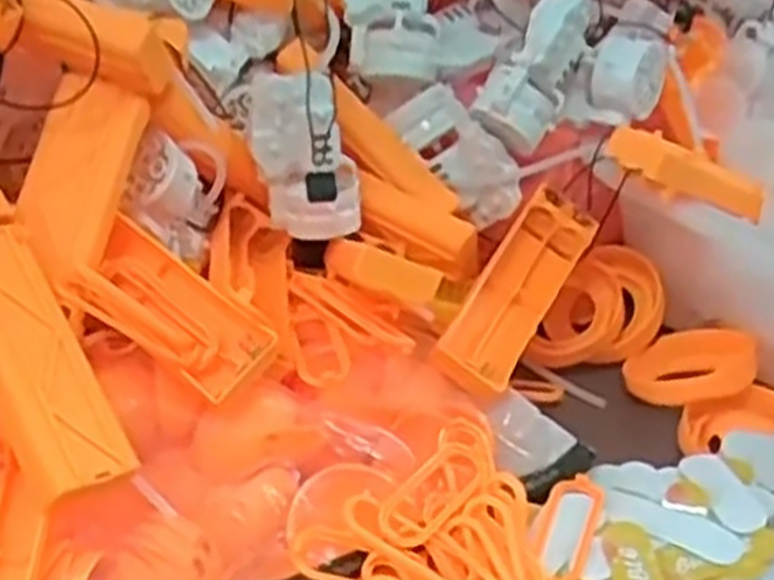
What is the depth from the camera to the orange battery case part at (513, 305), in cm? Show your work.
Opposite edges: (570, 205), (457, 384)
True span parallel to the image plane ~ 9.3 cm
Apparent span = sqrt((570 - 457)**2 + (384 - 205)**2) = 212 px
Focal length ~ 1050 px
Depth = focal length * true span / apparent span = 1050 * 9.3 / 212 = 46.1 cm
